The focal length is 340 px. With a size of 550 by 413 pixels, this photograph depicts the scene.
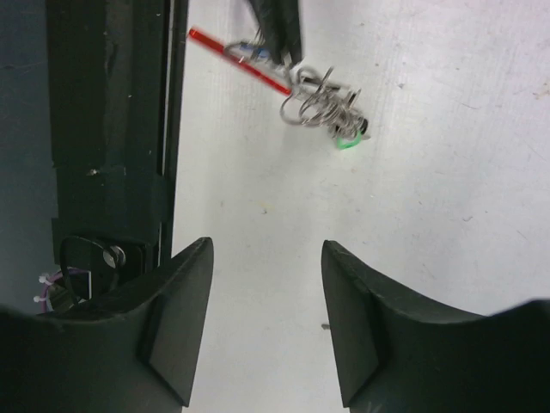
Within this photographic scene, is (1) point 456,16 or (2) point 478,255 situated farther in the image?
(2) point 478,255

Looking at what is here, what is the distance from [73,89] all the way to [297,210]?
0.942 ft

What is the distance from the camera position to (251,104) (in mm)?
355

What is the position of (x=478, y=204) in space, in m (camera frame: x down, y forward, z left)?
(-0.001, 0.346, -0.211)

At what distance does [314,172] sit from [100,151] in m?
0.249

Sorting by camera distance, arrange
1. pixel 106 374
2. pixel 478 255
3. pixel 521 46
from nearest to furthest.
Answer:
1. pixel 106 374
2. pixel 521 46
3. pixel 478 255

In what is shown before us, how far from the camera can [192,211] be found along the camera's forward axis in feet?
1.302

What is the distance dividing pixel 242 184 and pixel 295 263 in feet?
0.360

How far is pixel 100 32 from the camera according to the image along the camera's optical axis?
357 millimetres

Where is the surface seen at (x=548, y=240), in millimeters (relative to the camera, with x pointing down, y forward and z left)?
(36, 345, -284)

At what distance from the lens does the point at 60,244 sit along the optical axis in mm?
423

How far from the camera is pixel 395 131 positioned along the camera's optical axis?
0.340 metres

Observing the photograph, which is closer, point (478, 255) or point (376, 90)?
point (376, 90)

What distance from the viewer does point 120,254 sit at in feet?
1.357

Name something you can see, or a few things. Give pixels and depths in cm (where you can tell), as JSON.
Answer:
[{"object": "ring", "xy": [226, 49]}, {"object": "green cap", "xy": [346, 140], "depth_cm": 35.0}, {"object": "bunched keys", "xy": [322, 99], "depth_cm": 34.3}]

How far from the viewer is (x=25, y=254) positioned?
44.9 cm

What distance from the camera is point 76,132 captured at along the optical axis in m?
0.391

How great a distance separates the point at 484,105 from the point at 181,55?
30.8 centimetres
